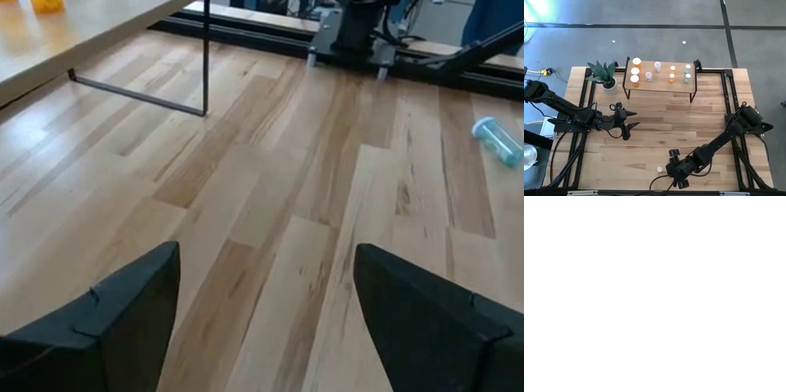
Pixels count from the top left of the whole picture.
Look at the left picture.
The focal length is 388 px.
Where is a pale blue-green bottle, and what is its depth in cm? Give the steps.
Position in the image: (499, 140)
Endpoints: (477, 119), (519, 162)
Span in the image = sqrt((519 - 477)^2 + (162 - 119)^2) = 60 px
Physical span ≈ 6.8 cm
Distance = focal length * physical span / span in the image = 388 * 6.8 / 60 = 44.0 cm
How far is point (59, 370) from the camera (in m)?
0.045
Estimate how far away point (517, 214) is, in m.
0.366
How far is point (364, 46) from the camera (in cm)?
58.0
